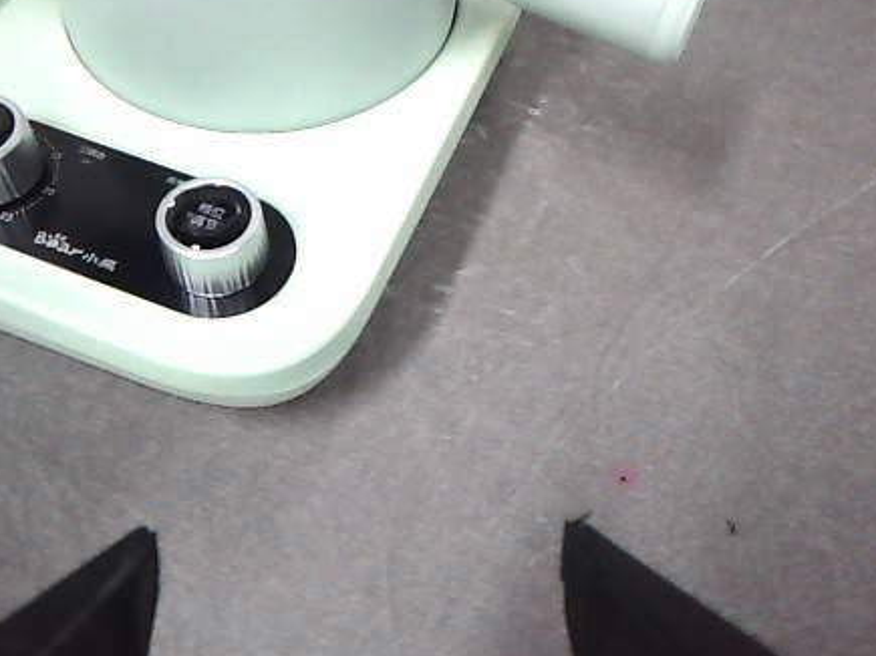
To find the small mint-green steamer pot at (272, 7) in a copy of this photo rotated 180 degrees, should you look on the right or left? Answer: Right.
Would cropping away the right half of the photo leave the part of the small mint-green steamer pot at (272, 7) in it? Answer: Yes.
